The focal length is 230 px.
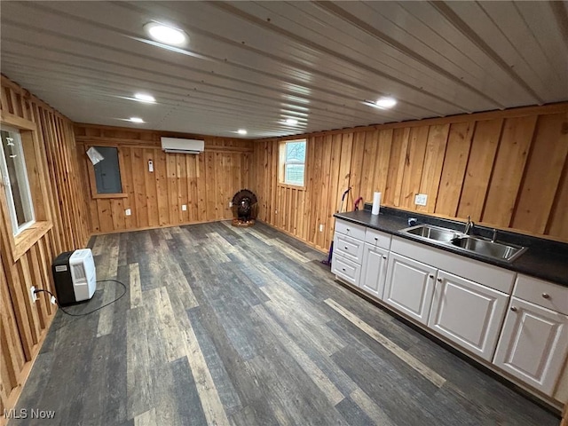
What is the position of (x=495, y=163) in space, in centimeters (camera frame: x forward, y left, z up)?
(219, -200, 47)

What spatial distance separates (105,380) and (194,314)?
2.72 ft

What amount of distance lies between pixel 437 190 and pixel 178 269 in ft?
11.4

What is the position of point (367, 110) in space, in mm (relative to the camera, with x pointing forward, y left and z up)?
(2334, -847, 1035)

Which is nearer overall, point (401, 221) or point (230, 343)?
point (230, 343)

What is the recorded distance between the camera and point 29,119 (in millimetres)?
2111

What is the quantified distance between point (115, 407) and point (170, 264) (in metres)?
2.10

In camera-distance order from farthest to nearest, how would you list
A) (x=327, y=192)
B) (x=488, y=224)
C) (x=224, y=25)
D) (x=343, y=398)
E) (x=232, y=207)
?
(x=232, y=207) → (x=327, y=192) → (x=488, y=224) → (x=343, y=398) → (x=224, y=25)

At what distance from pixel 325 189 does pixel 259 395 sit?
3105mm

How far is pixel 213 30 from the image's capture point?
0.99m

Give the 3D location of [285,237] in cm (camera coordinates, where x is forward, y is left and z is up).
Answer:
(489, -3, -52)

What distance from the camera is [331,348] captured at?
2.00 meters

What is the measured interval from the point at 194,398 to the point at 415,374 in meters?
1.62

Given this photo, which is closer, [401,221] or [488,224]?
[488,224]

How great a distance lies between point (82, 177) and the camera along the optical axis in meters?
4.27

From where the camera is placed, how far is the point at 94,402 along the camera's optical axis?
58.6 inches

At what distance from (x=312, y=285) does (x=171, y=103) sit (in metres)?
2.63

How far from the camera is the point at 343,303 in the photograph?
2666mm

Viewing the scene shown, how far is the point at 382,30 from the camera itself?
953mm

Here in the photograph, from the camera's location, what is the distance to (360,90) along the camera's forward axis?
5.56 feet

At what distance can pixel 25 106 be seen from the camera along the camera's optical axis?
203cm

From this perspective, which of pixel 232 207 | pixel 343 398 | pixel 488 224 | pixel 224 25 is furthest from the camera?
pixel 232 207

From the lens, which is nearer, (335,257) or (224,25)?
(224,25)
